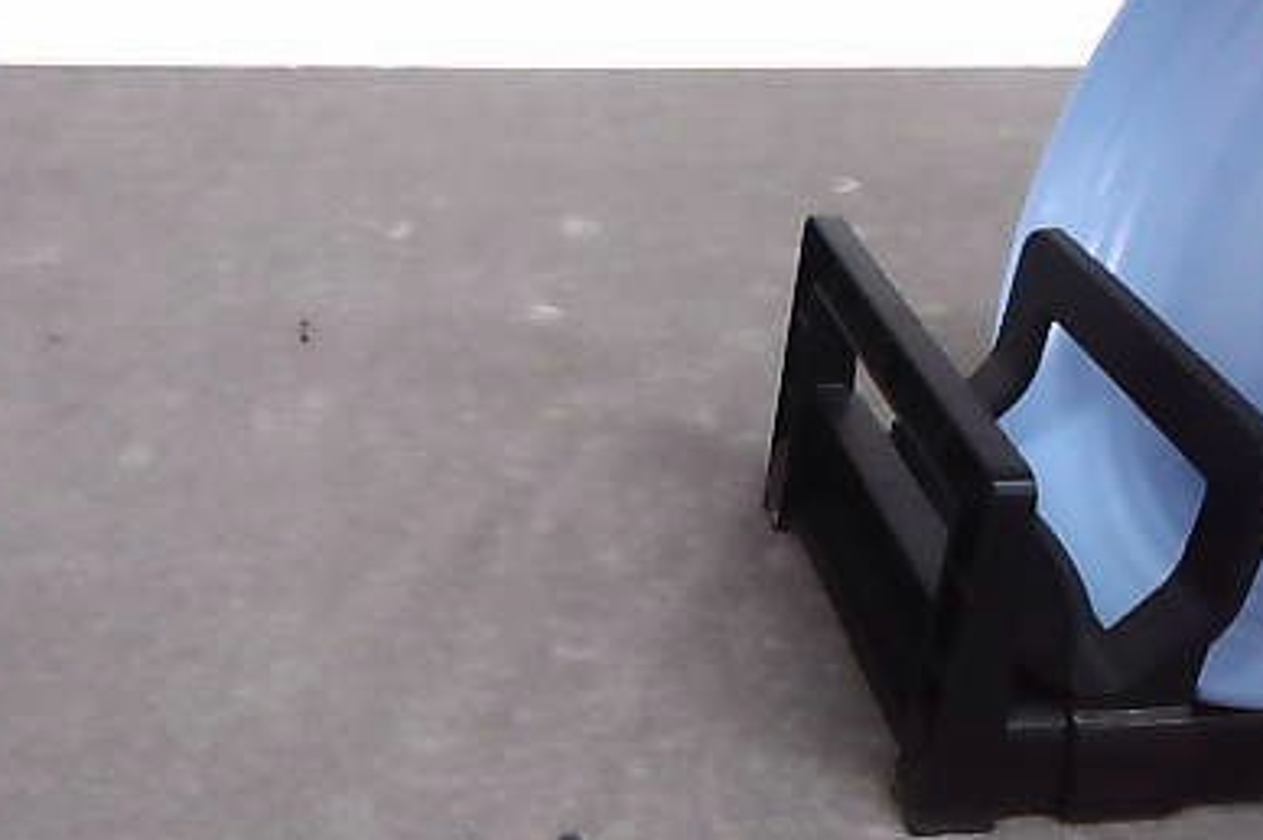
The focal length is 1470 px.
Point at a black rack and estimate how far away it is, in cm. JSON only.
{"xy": [1033, 711], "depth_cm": 28.4}
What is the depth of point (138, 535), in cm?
36.7
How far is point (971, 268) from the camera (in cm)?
51.1
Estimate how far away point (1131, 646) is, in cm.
28.6
